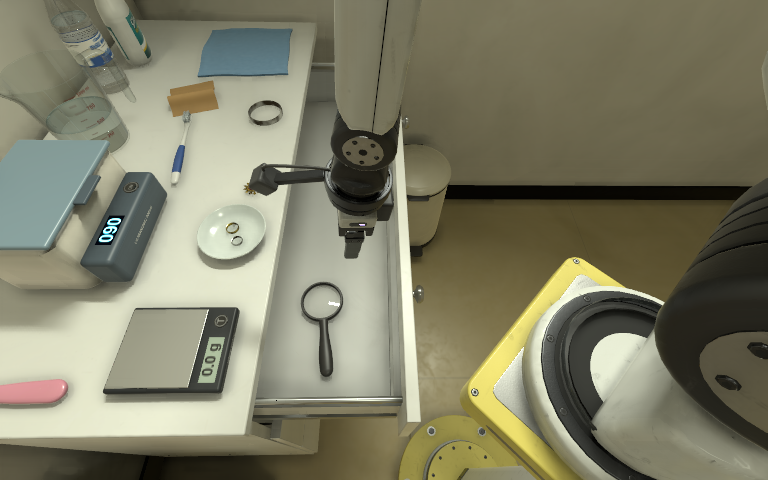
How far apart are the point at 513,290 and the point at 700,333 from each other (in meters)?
1.35

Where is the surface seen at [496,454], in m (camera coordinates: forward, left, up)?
(1.065, -0.335, -0.639)

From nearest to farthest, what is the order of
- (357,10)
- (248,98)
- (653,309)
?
(357,10), (653,309), (248,98)

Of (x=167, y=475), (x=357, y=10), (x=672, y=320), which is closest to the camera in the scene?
(x=672, y=320)

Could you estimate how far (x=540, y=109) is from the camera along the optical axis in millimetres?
1264

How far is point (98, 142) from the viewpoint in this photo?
0.51m

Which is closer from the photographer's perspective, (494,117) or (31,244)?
(31,244)

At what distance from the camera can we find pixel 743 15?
1.01m

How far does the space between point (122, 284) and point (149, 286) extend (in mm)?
40

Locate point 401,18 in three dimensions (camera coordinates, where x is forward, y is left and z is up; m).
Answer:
(0.187, -0.009, 0.116)

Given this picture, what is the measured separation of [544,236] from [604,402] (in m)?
1.46

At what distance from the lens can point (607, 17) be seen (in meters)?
1.01

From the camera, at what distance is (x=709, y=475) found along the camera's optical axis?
0.16m

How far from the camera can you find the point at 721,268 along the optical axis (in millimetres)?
122

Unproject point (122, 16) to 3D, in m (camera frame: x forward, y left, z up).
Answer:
(0.734, 0.538, 0.460)

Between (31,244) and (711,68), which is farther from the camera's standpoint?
(711,68)

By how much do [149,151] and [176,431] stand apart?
19.81 inches

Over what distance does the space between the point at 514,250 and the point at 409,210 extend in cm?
54.0

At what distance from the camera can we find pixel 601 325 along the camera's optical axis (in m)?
0.25

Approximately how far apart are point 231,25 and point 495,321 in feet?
4.12

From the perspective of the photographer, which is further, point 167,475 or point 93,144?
point 167,475

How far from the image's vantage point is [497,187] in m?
1.59

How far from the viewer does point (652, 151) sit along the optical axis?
1.44 metres
